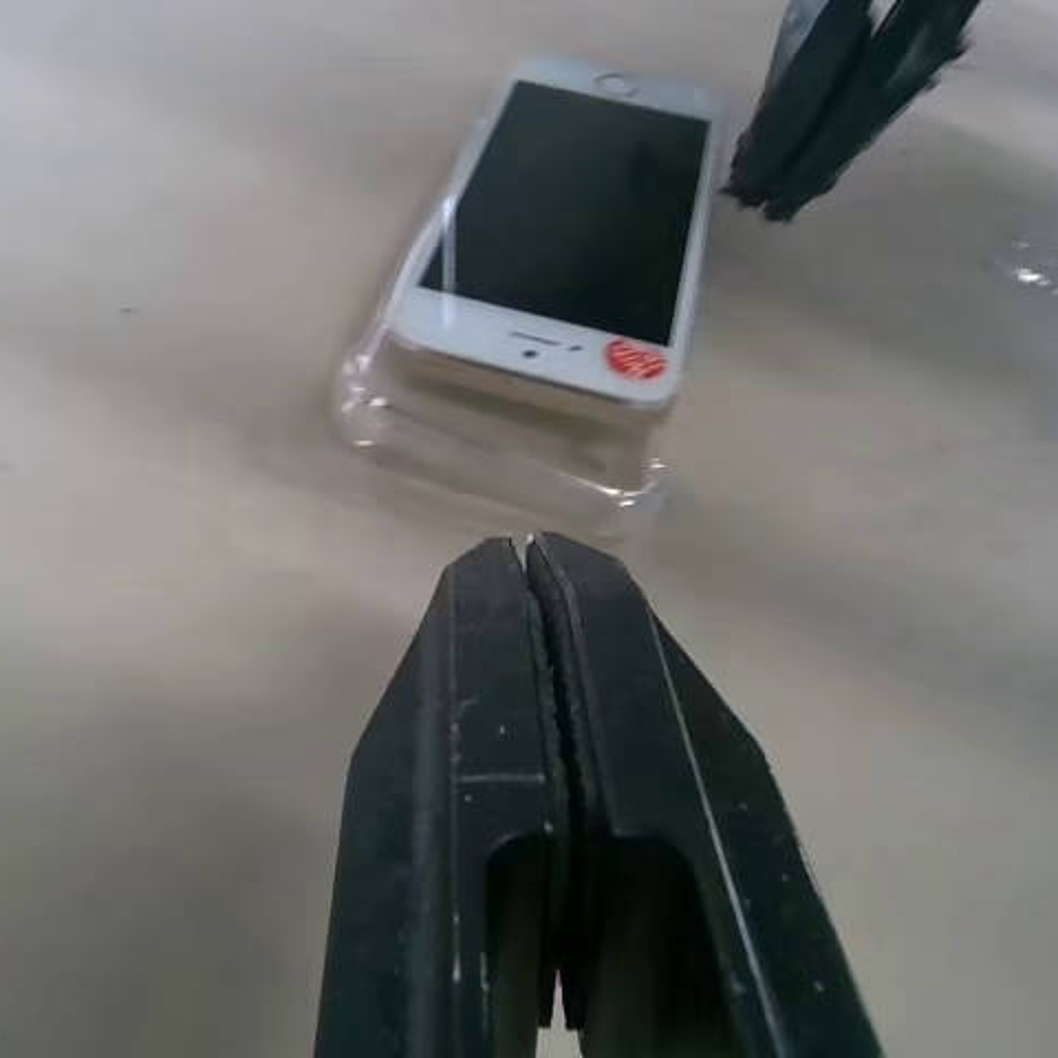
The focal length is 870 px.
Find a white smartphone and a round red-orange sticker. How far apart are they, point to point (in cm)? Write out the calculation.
White smartphone: at (552, 274), depth: about 16.0 cm
Round red-orange sticker: at (635, 362), depth: about 14.8 cm
Gap in the image plane: about 2.3 cm
Depth gap = 16.0 - 14.8 = 1.2 cm
Total distance = sqrt(gap in the image plane^2 + depth gap^2) = sqrt(2.3^2 + 1.2^2) = 2.6 cm
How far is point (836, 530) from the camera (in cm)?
14.7
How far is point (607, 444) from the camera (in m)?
0.148
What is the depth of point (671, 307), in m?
0.158
